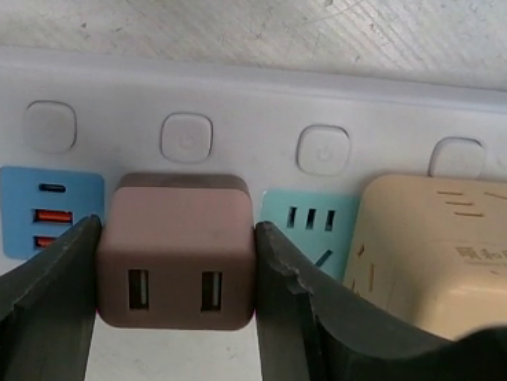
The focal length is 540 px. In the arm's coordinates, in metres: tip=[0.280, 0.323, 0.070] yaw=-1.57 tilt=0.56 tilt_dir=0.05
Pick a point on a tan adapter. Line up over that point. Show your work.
Tan adapter: pixel (455, 255)
Where the gripper would land: (178, 233)
Gap right in the image ≈ 0.069 m
Gap up in the image ≈ 0.004 m
Image right, in the arm's axes = (cos(yaw), sin(yaw)) = (cos(-1.57), sin(-1.57)) = (0.001, -1.000)
Image up, in the arm's axes = (-sin(yaw), cos(yaw)) = (1.000, 0.001)
Move = gap right * image right + gap up * image up = 0.069 * (0.001, -1.000) + 0.004 * (1.000, 0.001) = (0.004, -0.069) m
New position = tip + move = (0.280, 0.323) + (0.004, -0.069) = (0.284, 0.254) m
Distance to move = sqrt(0.004^2 + (-0.069)^2) = 0.069 m
Lined up already (within 0.02 m)? 0.069 >= 0.02, so no
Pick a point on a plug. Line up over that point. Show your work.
Plug: pixel (177, 241)
Where the gripper would land: (178, 233)
Gap right in the image ≈ 0.001 m
Gap up in the image ≈ 0.004 m
Image right, in the arm's axes = (cos(yaw), sin(yaw)) = (cos(-1.57), sin(-1.57)) = (0.001, -1.000)
Image up, in the arm's axes = (-sin(yaw), cos(yaw)) = (1.000, 0.001)
Move = gap right * image right + gap up * image up = 0.001 * (0.001, -1.000) + 0.004 * (1.000, 0.001) = (0.004, -0.001) m
New position = tip + move = (0.280, 0.323) + (0.004, -0.001) = (0.284, 0.322) m
Distance to move = sqrt(0.004^2 + (-0.001)^2) = 0.004 m
Lined up already (within 0.02 m)? 0.004 < 0.02, so yes
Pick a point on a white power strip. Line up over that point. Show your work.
White power strip: pixel (293, 131)
Where the gripper would land: (178, 233)
Gap right in the image ≈ 0.034 m
Gap up in the image ≈ 0.023 m
Image right, in the arm's axes = (cos(yaw), sin(yaw)) = (cos(-1.57), sin(-1.57)) = (0.001, -1.000)
Image up, in the arm's axes = (-sin(yaw), cos(yaw)) = (1.000, 0.001)
Move = gap right * image right + gap up * image up = 0.034 * (0.001, -1.000) + 0.023 * (1.000, 0.001) = (0.023, -0.034) m
New position = tip + move = (0.280, 0.323) + (0.023, -0.034) = (0.303, 0.289) m
Distance to move = sqrt(0.023^2 + (-0.034)^2) = 0.041 m
Lined up already (within 0.02 m)? 0.041 >= 0.02, so no
